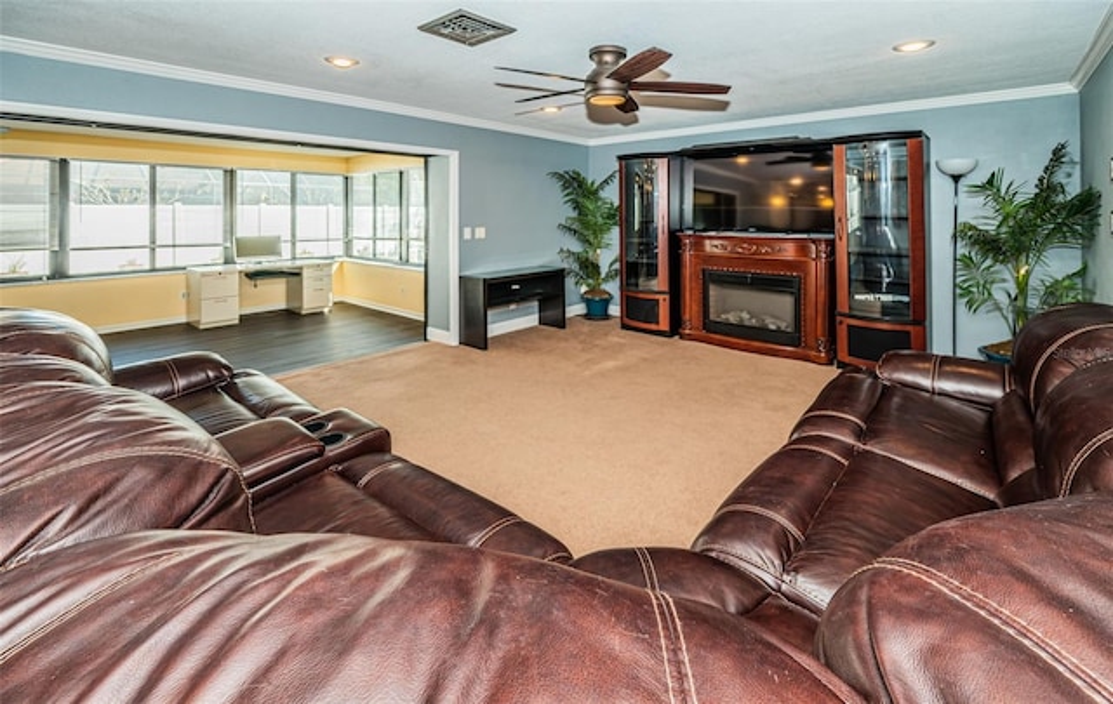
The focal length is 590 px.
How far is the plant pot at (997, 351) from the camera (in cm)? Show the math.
Edge pixels: (977, 350), (1012, 350)
Real span ~ 26.2 cm
Apparent span = 1012 - 977 = 35 px
Depth = focal length * real span / apparent span = 590 * 26.2 / 35 = 441.7 cm
